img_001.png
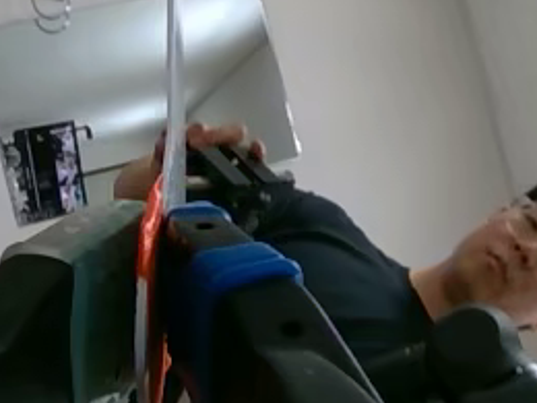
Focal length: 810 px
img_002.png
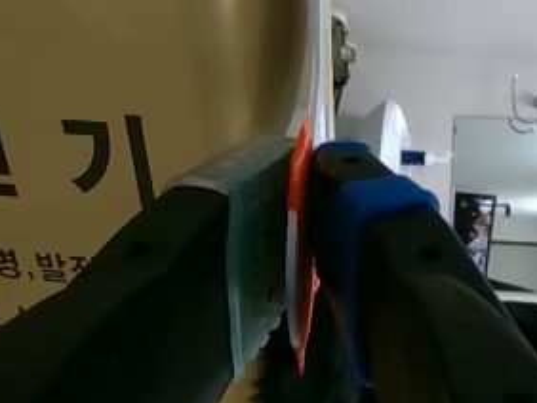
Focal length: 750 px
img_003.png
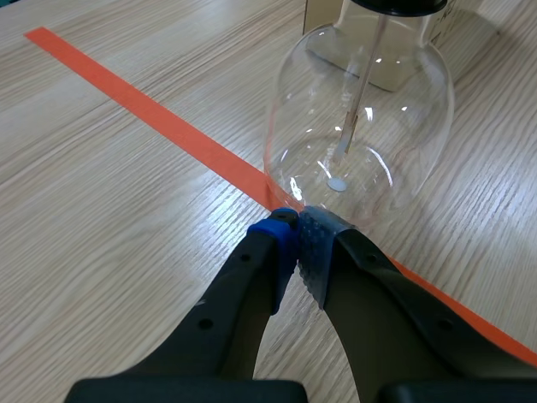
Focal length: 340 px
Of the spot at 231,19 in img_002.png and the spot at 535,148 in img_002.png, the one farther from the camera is the spot at 535,148 in img_002.png.
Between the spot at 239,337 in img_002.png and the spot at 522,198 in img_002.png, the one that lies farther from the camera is the spot at 522,198 in img_002.png.
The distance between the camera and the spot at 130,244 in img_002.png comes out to 0.3 feet.
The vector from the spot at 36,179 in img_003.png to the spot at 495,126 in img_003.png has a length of 1.1 feet.
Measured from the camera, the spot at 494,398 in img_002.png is 0.2 feet away.
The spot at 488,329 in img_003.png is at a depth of 0.6 feet.
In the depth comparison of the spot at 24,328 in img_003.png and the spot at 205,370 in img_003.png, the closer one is the spot at 205,370 in img_003.png.
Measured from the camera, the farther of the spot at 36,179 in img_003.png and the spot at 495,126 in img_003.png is the spot at 495,126 in img_003.png.
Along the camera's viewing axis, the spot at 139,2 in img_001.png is 7.9 feet out.
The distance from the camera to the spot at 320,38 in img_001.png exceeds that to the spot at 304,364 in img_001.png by 7.8 feet.
